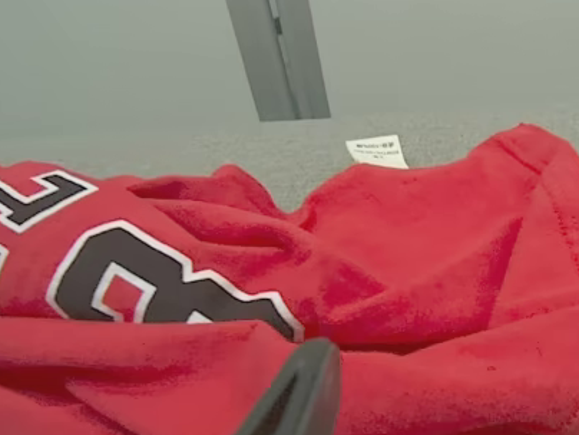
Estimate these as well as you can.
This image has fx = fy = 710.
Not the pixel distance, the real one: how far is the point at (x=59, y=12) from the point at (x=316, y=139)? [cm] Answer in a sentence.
The vector from the point at (x=59, y=12) to the point at (x=316, y=139) has a length of 44.7 centimetres.
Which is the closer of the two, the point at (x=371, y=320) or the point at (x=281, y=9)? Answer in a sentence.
Between the point at (x=371, y=320) and the point at (x=281, y=9), the one closer to the camera is the point at (x=371, y=320).
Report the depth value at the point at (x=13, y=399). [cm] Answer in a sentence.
Relative to the camera, the point at (x=13, y=399) sits at a depth of 22.5 centimetres.
